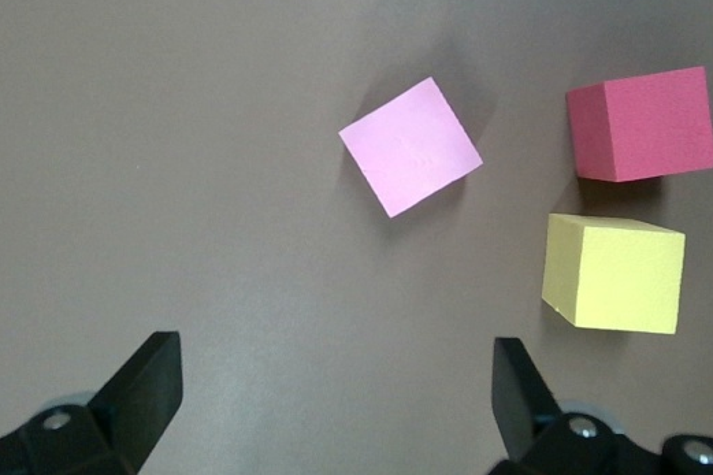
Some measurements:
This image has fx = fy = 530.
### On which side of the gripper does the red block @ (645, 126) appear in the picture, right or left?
right

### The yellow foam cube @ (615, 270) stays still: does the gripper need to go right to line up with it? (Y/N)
Y

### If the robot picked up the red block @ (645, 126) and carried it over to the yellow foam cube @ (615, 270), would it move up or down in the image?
down

